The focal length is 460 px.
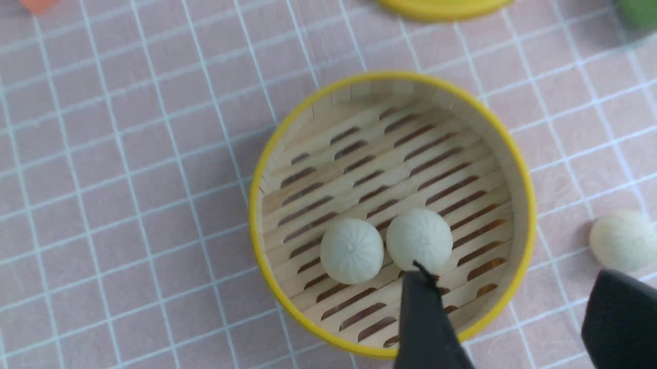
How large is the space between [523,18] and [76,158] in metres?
0.481

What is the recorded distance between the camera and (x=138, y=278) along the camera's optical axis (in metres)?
0.429

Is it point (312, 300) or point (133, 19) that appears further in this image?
point (133, 19)

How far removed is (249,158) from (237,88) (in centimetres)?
7.7

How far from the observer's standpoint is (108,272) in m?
0.430

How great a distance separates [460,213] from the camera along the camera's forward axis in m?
0.396

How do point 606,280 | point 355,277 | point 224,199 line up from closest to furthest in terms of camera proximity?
point 606,280, point 355,277, point 224,199

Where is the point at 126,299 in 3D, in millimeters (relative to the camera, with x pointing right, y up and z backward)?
(-188, -99, -425)

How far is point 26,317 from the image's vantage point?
421 mm

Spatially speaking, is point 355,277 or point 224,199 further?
point 224,199

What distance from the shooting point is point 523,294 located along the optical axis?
0.426 meters

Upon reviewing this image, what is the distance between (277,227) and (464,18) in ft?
0.937

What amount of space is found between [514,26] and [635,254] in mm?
256

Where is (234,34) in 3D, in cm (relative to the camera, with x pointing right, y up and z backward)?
(-10.3, 16.6, -49.2)

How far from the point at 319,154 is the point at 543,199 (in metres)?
0.220

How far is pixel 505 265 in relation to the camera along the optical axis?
378mm

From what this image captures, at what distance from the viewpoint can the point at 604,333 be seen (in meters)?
0.106

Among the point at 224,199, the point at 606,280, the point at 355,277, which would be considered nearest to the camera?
the point at 606,280

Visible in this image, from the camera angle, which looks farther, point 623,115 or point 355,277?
point 623,115

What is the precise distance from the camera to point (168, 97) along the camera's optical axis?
1.548ft

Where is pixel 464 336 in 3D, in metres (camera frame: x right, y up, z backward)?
(0.100, -0.111, -0.351)

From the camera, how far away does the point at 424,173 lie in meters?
0.412

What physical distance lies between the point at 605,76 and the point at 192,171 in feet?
1.408
